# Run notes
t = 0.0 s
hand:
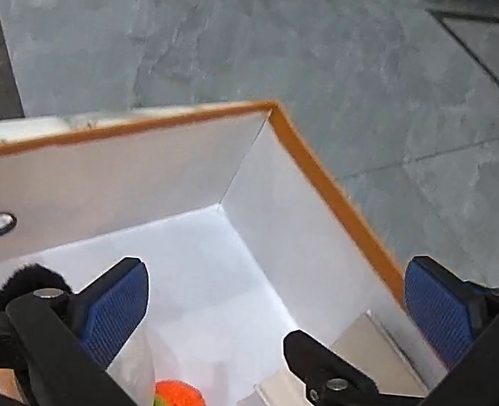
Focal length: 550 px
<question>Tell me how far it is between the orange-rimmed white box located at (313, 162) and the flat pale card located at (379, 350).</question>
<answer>~12.1 cm</answer>
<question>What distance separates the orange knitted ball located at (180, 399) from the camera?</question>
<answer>~28.2 cm</answer>
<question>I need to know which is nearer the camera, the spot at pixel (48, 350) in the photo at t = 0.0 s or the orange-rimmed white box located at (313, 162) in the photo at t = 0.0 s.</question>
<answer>The spot at pixel (48, 350) in the photo at t = 0.0 s</answer>
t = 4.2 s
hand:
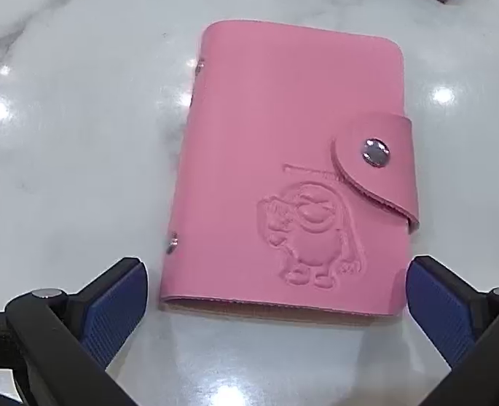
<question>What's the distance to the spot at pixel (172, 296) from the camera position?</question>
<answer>~15.5 cm</answer>
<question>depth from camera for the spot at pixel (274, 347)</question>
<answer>~16.6 cm</answer>
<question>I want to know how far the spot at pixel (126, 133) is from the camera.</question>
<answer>~19.1 cm</answer>
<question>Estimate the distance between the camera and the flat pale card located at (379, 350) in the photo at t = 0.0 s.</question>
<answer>~30.5 cm</answer>
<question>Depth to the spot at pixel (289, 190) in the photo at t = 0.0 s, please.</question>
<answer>~35.6 cm</answer>
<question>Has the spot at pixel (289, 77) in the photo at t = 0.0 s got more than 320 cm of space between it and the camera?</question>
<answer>No</answer>
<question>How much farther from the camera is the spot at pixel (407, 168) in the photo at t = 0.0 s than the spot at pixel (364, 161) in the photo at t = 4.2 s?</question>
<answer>108.3 cm</answer>
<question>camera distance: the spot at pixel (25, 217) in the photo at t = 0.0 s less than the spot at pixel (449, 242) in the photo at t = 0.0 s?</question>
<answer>Yes</answer>
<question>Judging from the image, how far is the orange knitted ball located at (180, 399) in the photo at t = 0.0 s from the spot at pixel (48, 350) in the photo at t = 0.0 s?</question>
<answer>~21.6 cm</answer>
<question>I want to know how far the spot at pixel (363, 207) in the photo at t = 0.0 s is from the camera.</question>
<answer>~111.2 cm</answer>
